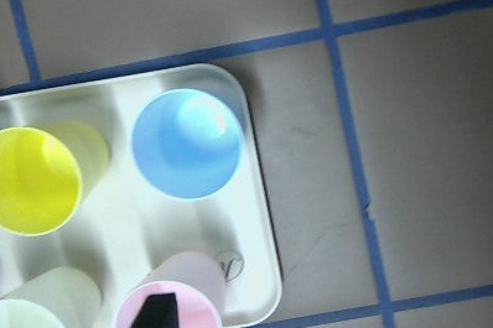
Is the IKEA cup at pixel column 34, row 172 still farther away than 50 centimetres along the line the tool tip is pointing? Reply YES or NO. NO
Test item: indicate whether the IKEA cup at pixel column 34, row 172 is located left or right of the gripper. left
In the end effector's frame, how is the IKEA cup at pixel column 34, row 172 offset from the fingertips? 21.1 centimetres left, 2.6 centimetres down, 25.2 centimetres forward
